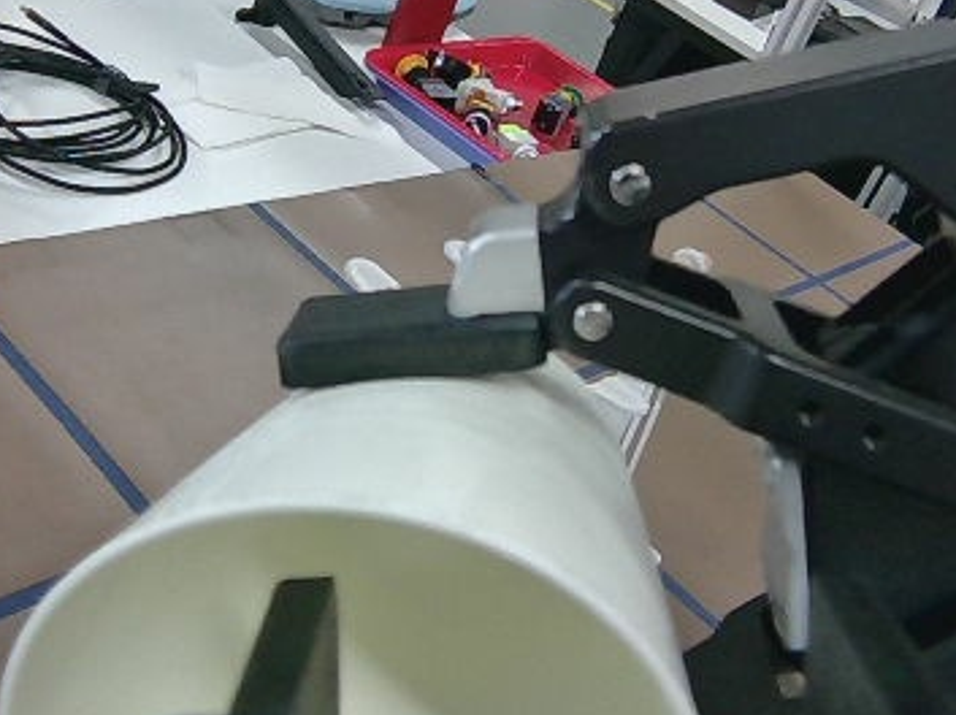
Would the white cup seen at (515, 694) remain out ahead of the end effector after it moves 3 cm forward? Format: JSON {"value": false}
